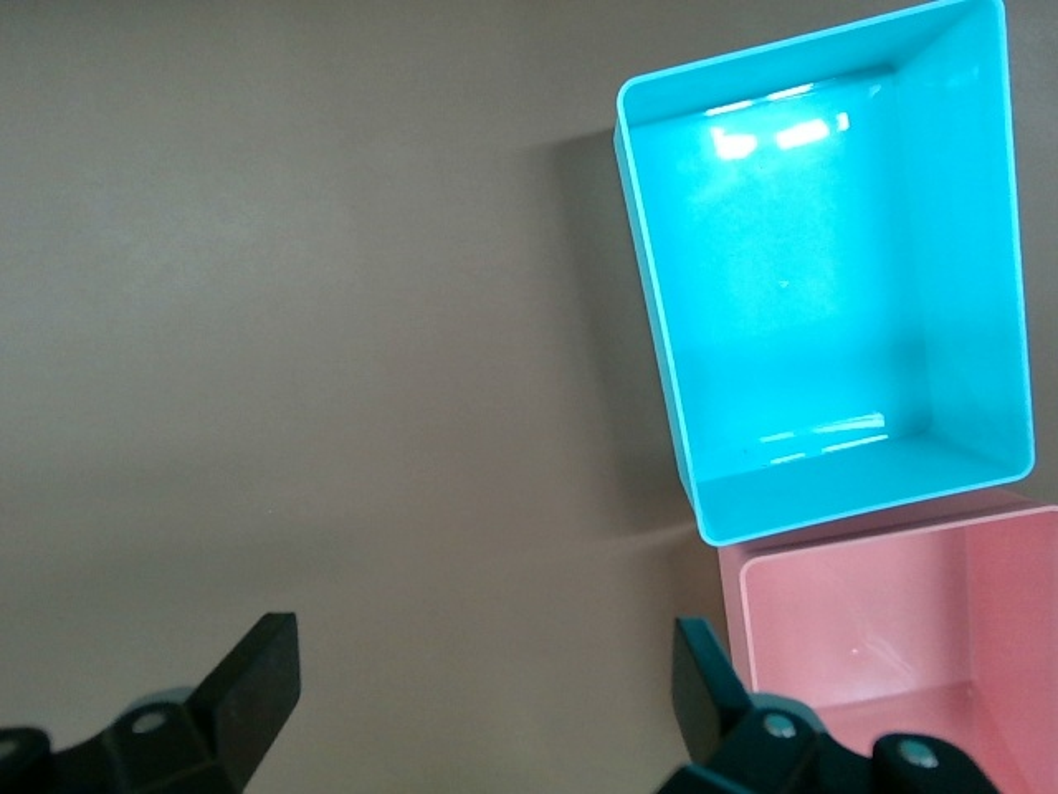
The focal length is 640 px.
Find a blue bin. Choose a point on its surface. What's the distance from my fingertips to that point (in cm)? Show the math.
Where the fingertips would meet: at (490, 632), depth ≈ 16.4 cm
Blue bin: at (820, 197), depth ≈ 50.3 cm
Forward = object depth - fingertip depth = 50.3 - 16.4 = 33.9 cm
Right of the fingertips ≈ 23.8 cm
Down from the fingertips ≈ -21.9 cm
Distance = sqrt(forward^2 + right^2 + down^2) = sqrt(33.9^2 + 23.8^2 + (-21.9)^2) = 46.9 cm
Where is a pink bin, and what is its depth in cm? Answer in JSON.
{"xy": [910, 619], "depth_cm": 57.8}
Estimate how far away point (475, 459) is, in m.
0.542
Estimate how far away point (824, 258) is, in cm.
51.3
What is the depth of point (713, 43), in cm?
47.8
